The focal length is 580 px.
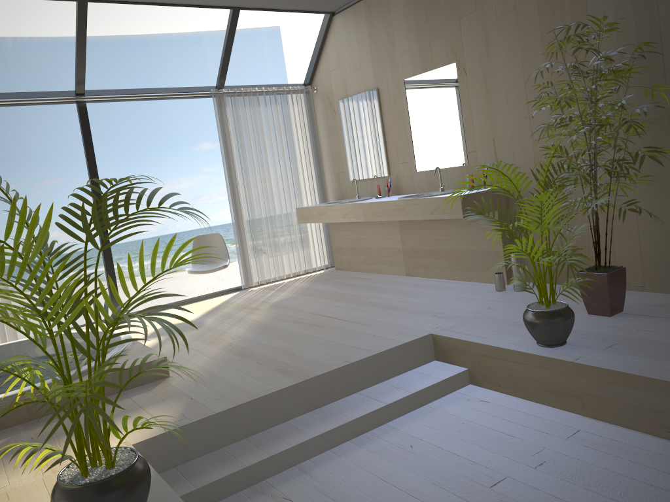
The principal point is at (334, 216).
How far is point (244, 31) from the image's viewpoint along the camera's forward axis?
1624 centimetres

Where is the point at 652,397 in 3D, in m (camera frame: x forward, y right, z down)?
(2.48, 1.36, 0.78)

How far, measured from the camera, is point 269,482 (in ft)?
8.48

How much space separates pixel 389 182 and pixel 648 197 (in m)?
2.54

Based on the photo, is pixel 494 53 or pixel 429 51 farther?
pixel 429 51

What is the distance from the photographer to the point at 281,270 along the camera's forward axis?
6.29 metres

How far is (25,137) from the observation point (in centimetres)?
1417

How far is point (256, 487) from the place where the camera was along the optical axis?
8.37ft

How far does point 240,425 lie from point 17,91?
1400 centimetres

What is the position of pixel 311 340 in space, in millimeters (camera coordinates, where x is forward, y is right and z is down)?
(3816, -153, 817)

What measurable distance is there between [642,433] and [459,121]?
9.71ft

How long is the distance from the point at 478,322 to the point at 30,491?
2560mm

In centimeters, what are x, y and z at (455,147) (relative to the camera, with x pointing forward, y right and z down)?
(499, 104, -59)

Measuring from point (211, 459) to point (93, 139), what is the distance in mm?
13833

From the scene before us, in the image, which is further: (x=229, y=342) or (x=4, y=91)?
(x=4, y=91)

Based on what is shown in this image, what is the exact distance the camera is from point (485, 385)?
3276mm

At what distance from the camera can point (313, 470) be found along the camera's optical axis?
2.63m

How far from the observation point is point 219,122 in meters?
5.92

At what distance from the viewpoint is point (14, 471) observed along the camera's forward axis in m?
2.45

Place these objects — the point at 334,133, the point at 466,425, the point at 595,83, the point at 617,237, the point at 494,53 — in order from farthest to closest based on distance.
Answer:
the point at 334,133
the point at 494,53
the point at 617,237
the point at 595,83
the point at 466,425

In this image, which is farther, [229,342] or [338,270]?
[338,270]

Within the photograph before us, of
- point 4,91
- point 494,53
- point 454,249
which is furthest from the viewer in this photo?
point 4,91

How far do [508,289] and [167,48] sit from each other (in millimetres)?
13624
